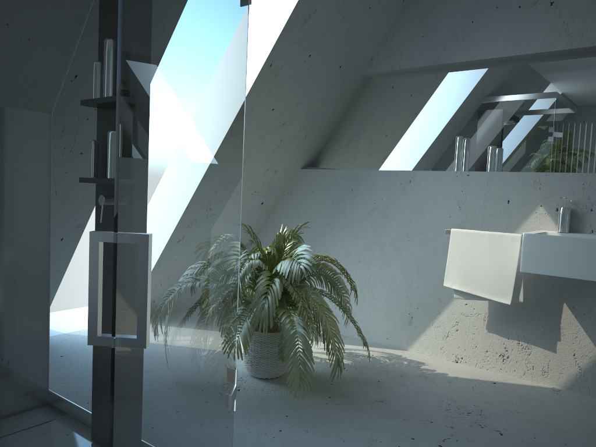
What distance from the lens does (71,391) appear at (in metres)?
2.33

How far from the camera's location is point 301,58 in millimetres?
3189

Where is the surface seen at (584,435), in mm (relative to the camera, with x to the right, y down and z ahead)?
(1316, 971, 2369)

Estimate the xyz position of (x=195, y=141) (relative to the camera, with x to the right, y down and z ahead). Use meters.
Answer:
(-0.20, -0.16, 1.03)

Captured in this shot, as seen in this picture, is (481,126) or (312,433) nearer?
(312,433)

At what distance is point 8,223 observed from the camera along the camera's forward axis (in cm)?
227

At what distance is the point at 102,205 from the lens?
195cm

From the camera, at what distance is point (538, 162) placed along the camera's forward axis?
310cm

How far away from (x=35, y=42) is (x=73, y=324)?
121cm

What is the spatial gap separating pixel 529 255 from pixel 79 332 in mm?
2211

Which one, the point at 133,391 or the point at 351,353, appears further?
the point at 351,353

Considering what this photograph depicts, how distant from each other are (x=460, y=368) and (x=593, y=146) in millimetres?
1518

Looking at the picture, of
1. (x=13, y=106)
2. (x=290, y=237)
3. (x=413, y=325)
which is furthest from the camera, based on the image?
(x=413, y=325)

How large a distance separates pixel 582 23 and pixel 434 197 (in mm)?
1265

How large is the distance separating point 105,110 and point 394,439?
182cm

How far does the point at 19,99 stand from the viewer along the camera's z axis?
2.24 metres

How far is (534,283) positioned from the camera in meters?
3.02

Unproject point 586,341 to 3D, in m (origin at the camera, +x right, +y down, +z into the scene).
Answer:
(1.60, 0.65, 2.86)

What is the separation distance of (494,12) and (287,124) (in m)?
1.46

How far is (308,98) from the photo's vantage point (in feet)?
11.5

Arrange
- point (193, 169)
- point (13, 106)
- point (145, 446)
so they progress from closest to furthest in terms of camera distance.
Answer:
point (145, 446) < point (193, 169) < point (13, 106)

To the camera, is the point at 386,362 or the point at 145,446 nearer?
the point at 145,446

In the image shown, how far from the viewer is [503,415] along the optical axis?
8.33ft
